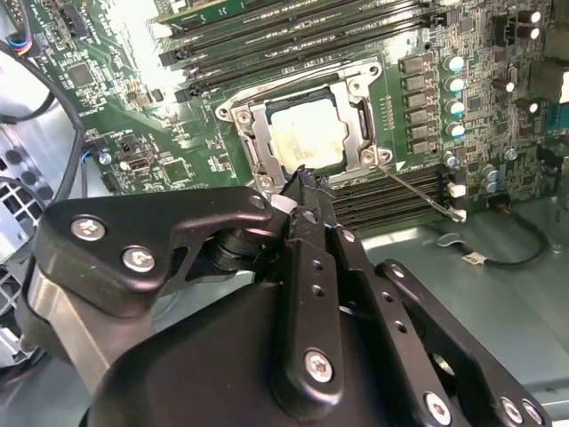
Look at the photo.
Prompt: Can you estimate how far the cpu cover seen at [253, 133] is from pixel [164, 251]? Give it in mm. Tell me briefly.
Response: As the crow flies, pixel [164, 251] to the cpu cover seen at [253, 133] is 161 mm.

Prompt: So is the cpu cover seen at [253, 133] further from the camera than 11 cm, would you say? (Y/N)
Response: Y.

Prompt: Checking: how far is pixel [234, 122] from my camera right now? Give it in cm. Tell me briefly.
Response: The range from the camera to pixel [234, 122] is 21.9 cm.

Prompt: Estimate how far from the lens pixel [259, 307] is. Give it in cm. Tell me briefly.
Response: Pixel [259, 307] has a depth from the camera of 7.8 cm.

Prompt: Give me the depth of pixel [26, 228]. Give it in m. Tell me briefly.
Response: Seen from the camera, pixel [26, 228] lies at a depth of 0.245 m.

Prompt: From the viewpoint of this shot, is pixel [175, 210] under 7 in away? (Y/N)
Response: Y.

